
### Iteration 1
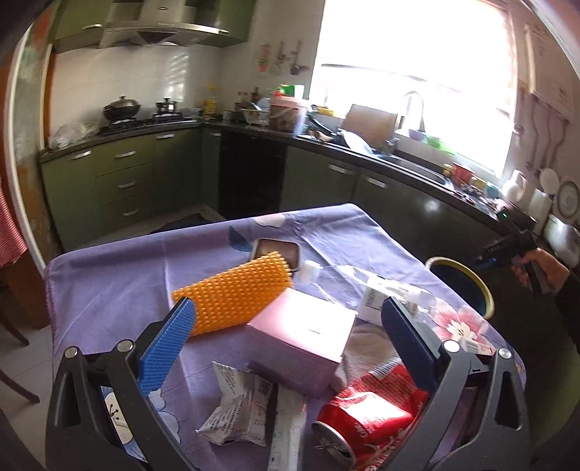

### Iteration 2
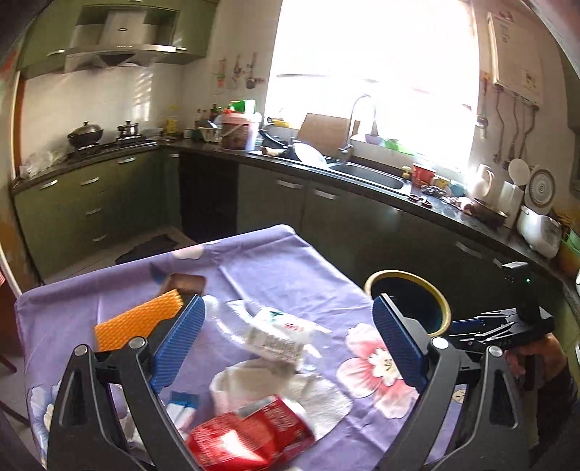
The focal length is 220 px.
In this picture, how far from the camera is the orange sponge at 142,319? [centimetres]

Around 22.3 cm

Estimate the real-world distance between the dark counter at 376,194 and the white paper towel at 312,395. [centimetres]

Around 71.1 cm

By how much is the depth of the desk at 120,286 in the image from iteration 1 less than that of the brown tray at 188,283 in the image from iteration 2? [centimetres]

8.0 cm

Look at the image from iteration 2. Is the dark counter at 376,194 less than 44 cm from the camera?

No

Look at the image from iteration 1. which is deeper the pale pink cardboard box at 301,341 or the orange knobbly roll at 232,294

The orange knobbly roll

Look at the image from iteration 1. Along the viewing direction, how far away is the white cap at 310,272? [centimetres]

Around 28.0 cm

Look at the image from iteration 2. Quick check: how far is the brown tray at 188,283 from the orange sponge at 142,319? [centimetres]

Around 10.5 cm

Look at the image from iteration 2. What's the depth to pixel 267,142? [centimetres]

Around 118.4 cm

